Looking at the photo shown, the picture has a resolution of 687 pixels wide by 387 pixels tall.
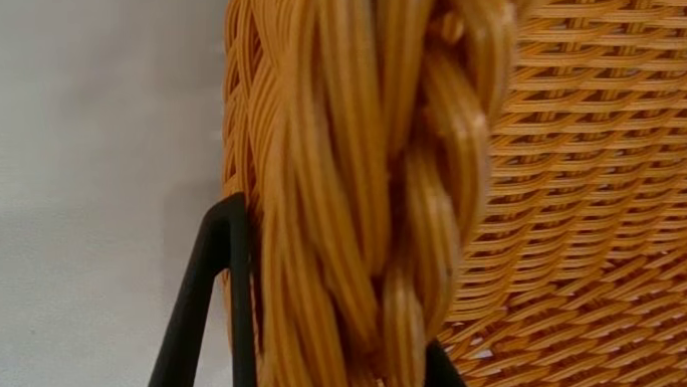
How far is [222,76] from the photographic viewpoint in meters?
0.15

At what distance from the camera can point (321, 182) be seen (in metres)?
0.06

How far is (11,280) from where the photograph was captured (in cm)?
13.6

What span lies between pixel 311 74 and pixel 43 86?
88 millimetres

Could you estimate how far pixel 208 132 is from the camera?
15.0 centimetres

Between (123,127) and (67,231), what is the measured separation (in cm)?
2.7

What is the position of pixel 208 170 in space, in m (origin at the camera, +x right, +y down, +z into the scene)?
(-0.033, -0.006, 0.154)

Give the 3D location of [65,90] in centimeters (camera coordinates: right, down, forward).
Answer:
(-5.7, -2.1, 12.8)

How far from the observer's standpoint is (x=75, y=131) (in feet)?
0.43

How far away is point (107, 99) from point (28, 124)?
0.057 feet

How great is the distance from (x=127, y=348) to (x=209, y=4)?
0.09 m

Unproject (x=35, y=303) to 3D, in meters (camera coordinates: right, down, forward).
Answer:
(-0.072, 0.025, 0.141)

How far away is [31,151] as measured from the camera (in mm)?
128

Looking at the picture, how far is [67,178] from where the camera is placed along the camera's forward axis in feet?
0.44

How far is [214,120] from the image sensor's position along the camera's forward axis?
0.493ft

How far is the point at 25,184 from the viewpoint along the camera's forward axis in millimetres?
130

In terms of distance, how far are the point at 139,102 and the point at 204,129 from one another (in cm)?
1.7
